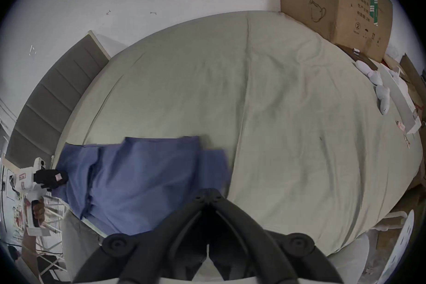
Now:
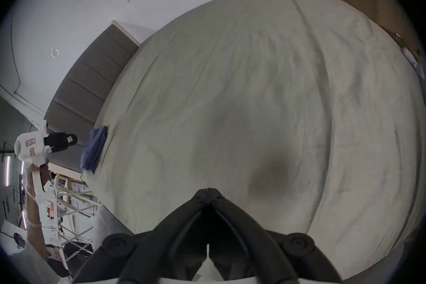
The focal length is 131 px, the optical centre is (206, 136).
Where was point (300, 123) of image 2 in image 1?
[214, 137]
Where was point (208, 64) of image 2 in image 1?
[158, 90]
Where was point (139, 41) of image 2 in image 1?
[110, 55]
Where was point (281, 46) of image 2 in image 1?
[216, 75]
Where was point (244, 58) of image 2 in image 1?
[185, 86]
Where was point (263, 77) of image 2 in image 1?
[194, 102]
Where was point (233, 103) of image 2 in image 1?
[169, 123]
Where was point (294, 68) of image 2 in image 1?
[220, 94]
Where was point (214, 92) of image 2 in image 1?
[157, 113]
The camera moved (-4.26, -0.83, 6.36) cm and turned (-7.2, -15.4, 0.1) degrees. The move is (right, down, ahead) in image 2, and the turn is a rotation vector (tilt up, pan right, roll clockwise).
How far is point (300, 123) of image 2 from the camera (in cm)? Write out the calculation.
Match in image 1: (214, 137)
Lens distortion: too large to triangulate
Depth by eye ≈ 12.6 cm
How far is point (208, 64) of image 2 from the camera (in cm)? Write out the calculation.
Match in image 1: (158, 90)
Lens distortion: too large to triangulate
Depth by eye ≈ 24.5 cm
